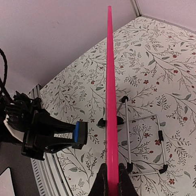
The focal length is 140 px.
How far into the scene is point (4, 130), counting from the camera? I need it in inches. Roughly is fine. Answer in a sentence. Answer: The range from the camera to point (4, 130) is 9 inches.
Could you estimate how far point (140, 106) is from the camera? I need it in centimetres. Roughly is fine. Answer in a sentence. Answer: Point (140, 106) sits 39 centimetres from the camera.
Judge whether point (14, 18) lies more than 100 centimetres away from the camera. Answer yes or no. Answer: no
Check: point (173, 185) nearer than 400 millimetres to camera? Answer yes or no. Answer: yes
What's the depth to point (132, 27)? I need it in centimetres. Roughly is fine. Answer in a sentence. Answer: Point (132, 27) has a depth from the camera of 64 centimetres.
